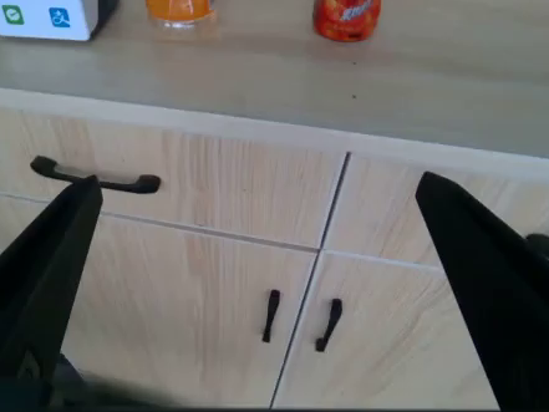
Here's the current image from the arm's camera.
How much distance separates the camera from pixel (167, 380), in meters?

0.967 m.

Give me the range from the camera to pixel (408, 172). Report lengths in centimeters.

33.9 cm.

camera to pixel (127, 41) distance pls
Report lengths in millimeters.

376 mm.

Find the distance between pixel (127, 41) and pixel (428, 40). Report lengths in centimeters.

29.1 cm.

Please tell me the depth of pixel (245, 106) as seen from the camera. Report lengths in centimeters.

33.1 cm.

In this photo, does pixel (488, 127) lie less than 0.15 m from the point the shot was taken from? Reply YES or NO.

NO.

